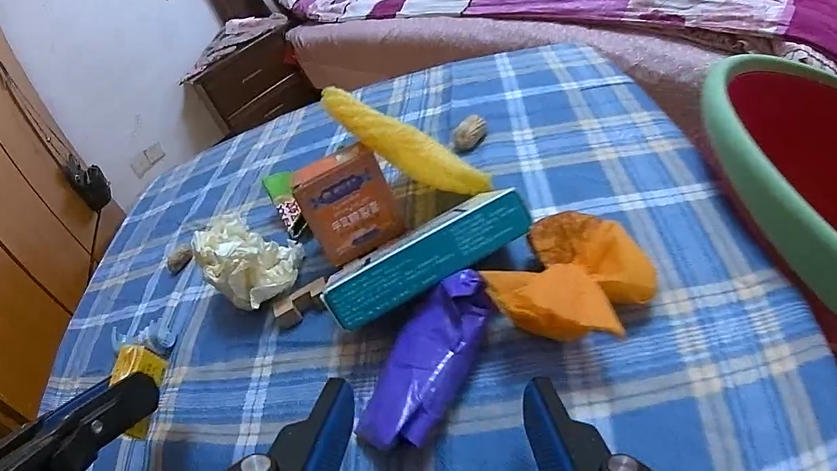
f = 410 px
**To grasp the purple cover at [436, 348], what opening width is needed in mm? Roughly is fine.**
30

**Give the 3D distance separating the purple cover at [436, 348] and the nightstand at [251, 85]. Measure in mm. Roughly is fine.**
1732

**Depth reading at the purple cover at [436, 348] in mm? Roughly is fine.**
151

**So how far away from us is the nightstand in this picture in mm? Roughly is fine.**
1447

